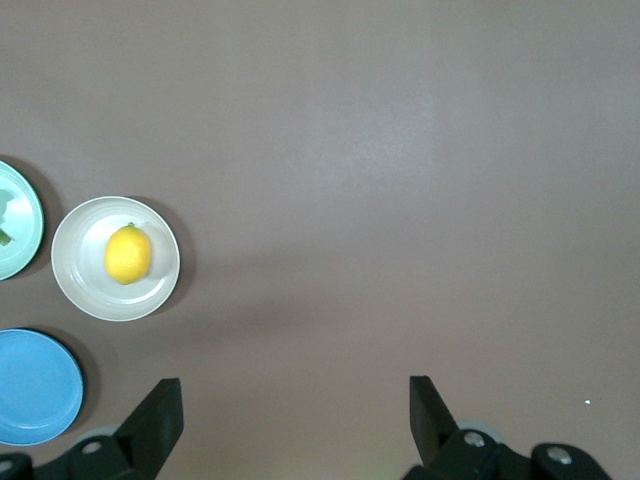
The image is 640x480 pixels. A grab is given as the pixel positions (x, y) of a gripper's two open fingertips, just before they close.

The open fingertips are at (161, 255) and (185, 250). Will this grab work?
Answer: No

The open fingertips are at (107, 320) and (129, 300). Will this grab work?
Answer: No

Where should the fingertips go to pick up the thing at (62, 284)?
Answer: [[135, 296], [145, 320]]

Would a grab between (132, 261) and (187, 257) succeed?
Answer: No

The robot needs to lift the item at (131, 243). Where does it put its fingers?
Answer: [[102, 254], [157, 256]]

